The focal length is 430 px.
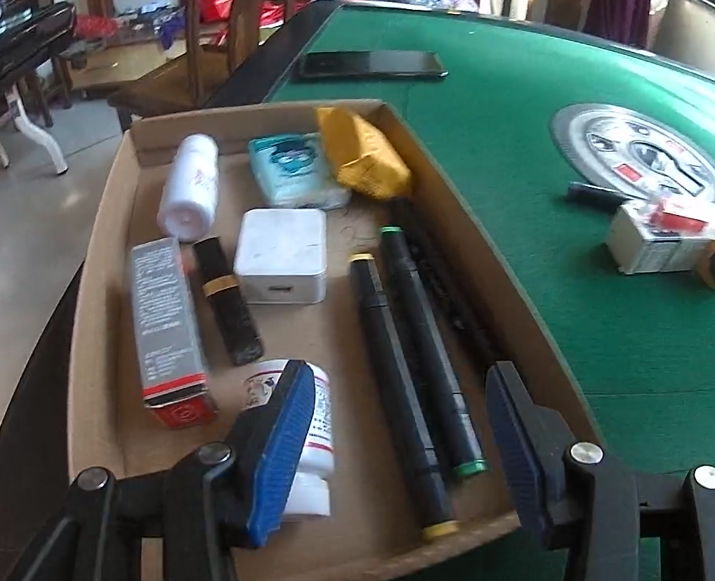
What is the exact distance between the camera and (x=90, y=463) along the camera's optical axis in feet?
0.461

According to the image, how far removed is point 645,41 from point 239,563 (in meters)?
1.555

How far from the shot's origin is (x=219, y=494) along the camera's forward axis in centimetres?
7.2

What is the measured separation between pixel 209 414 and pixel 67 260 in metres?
1.430

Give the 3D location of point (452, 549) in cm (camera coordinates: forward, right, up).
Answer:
(12.2, 2.9, -8.6)

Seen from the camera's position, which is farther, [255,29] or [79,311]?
[255,29]

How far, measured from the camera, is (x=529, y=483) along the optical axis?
73mm

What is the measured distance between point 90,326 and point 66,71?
104.82 inches

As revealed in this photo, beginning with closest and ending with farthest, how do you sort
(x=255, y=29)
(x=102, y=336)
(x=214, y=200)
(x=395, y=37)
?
(x=102, y=336) < (x=214, y=200) < (x=395, y=37) < (x=255, y=29)

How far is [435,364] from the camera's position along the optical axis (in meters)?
0.191

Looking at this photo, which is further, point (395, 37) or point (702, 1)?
point (702, 1)

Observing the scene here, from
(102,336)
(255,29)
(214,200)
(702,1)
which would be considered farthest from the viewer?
(702,1)

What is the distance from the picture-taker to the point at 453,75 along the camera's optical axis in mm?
440

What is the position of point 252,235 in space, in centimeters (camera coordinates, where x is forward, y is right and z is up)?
(22.0, -5.5, 2.8)

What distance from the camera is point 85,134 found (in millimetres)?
1763

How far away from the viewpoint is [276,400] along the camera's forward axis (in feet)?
0.322

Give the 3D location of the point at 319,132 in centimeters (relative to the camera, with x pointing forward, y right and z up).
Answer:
(27.8, -2.7, 10.6)

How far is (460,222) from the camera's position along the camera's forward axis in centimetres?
23.6

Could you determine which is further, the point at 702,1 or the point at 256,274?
the point at 702,1

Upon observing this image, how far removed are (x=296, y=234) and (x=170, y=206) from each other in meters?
0.075

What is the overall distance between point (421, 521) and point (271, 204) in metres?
0.189

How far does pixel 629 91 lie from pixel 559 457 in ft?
1.939

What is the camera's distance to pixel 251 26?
0.875m
